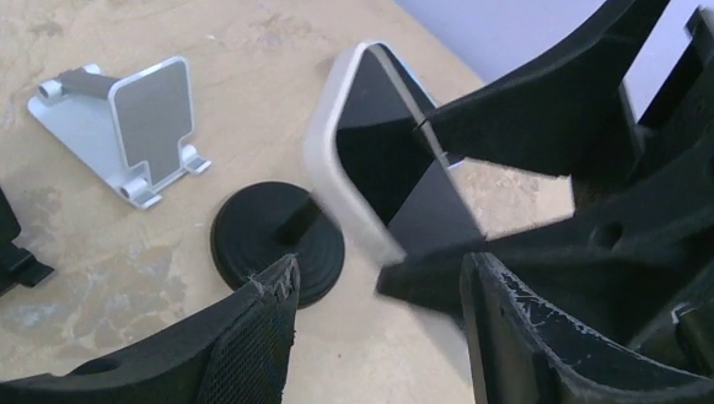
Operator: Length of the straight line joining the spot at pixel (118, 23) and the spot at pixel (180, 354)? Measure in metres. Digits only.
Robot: 0.478
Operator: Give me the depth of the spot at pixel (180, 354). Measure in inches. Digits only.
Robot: 3.4
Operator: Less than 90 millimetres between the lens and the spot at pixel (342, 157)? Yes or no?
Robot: no
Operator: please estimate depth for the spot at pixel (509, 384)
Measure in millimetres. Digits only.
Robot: 103
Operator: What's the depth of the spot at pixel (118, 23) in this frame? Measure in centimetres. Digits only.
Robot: 48.8
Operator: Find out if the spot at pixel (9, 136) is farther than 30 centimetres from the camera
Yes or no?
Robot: yes
